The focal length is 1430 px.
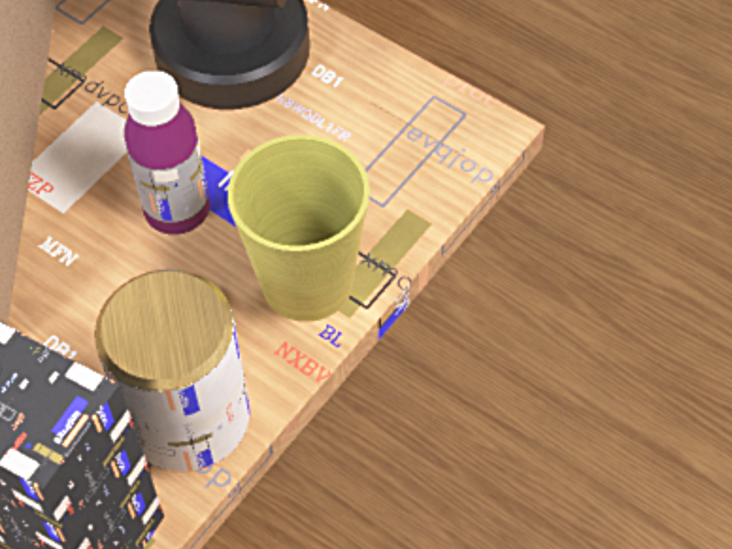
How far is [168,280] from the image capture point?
0.768 metres

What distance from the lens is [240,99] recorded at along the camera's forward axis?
0.956 metres

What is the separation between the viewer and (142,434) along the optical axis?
31.22 inches

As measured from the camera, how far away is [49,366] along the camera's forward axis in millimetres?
680

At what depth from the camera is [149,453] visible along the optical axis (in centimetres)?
81.3

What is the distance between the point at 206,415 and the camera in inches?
30.53

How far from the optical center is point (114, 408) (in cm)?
68.2

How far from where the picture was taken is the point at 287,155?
0.841 m

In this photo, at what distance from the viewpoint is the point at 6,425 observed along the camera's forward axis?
664 millimetres
